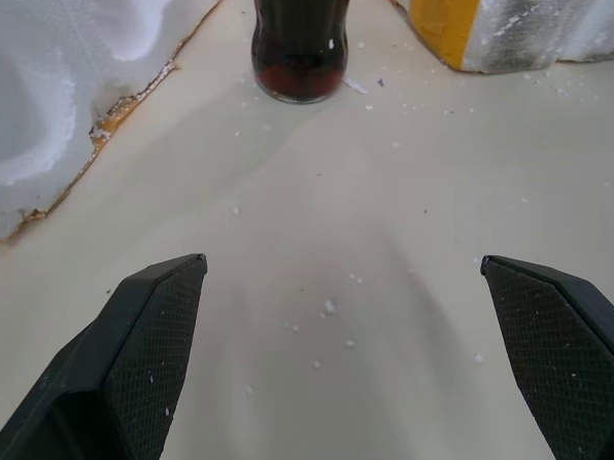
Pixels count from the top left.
(1) how far is it the point at (145, 164) to the point at (21, 244)
A: 2 centimeters
B: 4 centimeters
C: 1 centimeter
D: 7 centimeters
Solution: D
(2) From this vantage point, how far off is the point at (124, 382)?
A: 1 centimeter
B: 3 centimeters
C: 6 centimeters
Solution: C
(3) The point at (249, 417) is how far from the camera?
A: 21 centimeters
B: 32 centimeters
C: 14 centimeters
Solution: C
(4) Figure out whether the point at (205, 29) or the point at (286, 42) is nearer the camera.
A: the point at (205, 29)
B: the point at (286, 42)
Solution: B
(5) What's the camera depth reading for the point at (145, 164)?
A: 21 centimeters
B: 14 centimeters
C: 31 centimeters
Solution: A
(6) In this photo, does the point at (122, 212) lie less than 10 centimeters from the point the shot was taken from?
A: No
B: Yes
Solution: A
(7) I'd like to know the distance between the point at (249, 417) and the point at (124, 382).
A: 9 centimeters
B: 13 centimeters
Solution: A
(8) Could you estimate how far the point at (21, 244) is from the camera?
A: 31 centimeters
B: 10 centimeters
C: 18 centimeters
D: 55 centimeters
Solution: C
